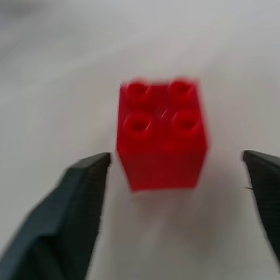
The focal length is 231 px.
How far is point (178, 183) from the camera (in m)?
0.112
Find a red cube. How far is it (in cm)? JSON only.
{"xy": [161, 137], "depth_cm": 9.3}
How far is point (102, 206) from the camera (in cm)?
8.7
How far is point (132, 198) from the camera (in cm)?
11.4
